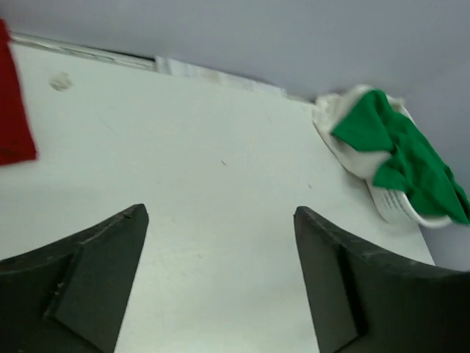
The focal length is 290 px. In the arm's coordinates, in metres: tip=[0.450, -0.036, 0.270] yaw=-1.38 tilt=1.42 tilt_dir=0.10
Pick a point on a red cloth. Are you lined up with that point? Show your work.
Red cloth: at (17, 145)
Spot straight below the gripper: (115, 283)
Gap right in the image ≈ -0.141 m
Gap up in the image ≈ 0.135 m
Image right, in the arm's axes = (cos(yaw), sin(yaw)) = (cos(-1.38), sin(-1.38)) = (0.190, -0.982)
Image up, in the arm's axes = (-sin(yaw), cos(yaw)) = (0.982, 0.190)
Move = gap right · image right + gap up · image up = -0.141 · (0.190, -0.982) + 0.135 · (0.982, 0.190) = (0.106, 0.164) m
Goal = tip + move = (0.450, -0.036) + (0.106, 0.164) = (0.556, 0.128) m
Distance to move = √(0.106² + 0.164²) = 0.195 m
Lined up (within 0.02 m)? 0.195 ≥ 0.02, so no
